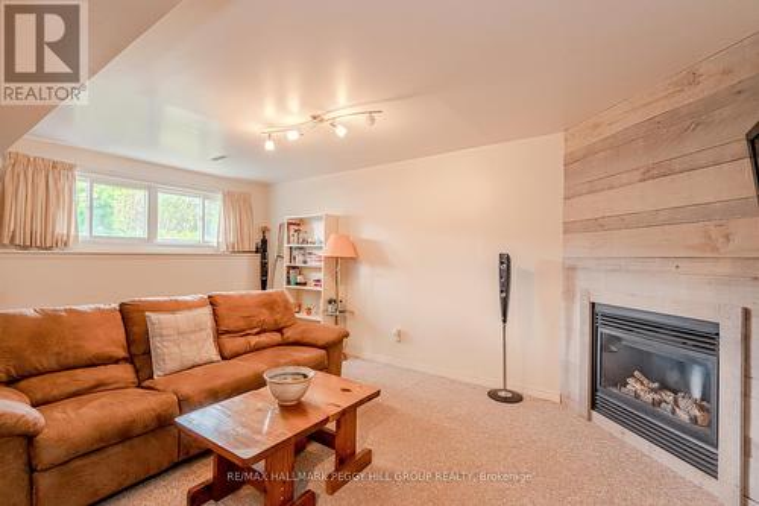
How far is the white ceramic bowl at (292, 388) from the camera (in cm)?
176.5
